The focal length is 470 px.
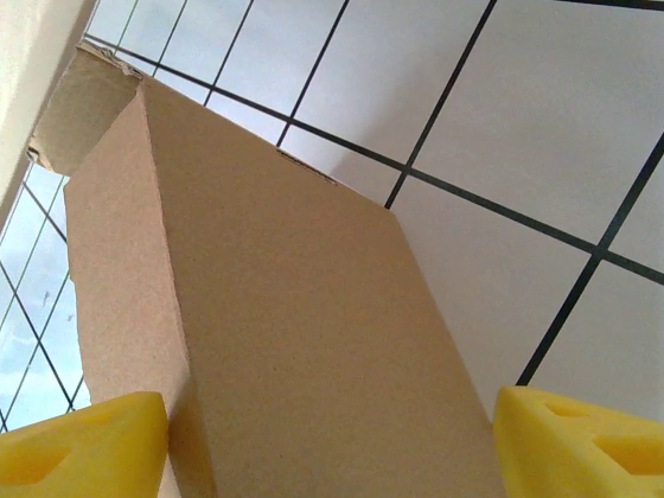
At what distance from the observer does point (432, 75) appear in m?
0.25

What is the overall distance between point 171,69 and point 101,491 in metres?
0.41

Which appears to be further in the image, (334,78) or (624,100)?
(334,78)

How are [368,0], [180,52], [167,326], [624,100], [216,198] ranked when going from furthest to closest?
[180,52] → [368,0] → [624,100] → [216,198] → [167,326]

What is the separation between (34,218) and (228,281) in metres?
0.53

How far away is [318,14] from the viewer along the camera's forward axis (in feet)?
1.02

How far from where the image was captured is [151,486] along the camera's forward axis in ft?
0.28

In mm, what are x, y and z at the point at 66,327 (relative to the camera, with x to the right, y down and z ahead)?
(-253, 75, 438)

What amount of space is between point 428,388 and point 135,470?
0.11 metres

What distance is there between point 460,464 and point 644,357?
3.19 inches

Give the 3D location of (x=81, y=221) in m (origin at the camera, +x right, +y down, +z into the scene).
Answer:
(-0.074, -0.008, 0.135)

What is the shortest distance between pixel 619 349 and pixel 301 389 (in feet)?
0.44

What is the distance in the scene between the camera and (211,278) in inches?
4.24

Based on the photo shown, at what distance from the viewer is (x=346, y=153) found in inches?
10.80

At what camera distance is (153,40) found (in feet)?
1.45

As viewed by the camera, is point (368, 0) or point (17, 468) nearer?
point (17, 468)

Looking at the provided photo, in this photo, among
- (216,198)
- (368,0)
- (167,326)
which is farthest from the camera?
(368,0)

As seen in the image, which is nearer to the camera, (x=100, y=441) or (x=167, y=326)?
(x=100, y=441)

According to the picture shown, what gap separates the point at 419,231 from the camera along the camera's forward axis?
237 mm

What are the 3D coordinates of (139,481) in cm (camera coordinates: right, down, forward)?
(-3.3, 4.0, 8.0)

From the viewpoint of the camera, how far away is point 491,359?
0.673 feet

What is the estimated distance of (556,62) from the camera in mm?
211

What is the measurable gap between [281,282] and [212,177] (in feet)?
0.12
